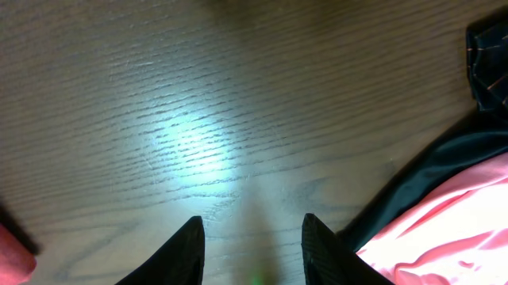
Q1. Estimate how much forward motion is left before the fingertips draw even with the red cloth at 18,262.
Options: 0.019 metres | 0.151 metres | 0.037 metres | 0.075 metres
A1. 0.075 metres

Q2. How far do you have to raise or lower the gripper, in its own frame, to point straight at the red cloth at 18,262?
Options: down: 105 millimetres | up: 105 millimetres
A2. down: 105 millimetres

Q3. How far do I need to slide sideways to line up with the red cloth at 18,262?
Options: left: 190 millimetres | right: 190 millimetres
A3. left: 190 millimetres

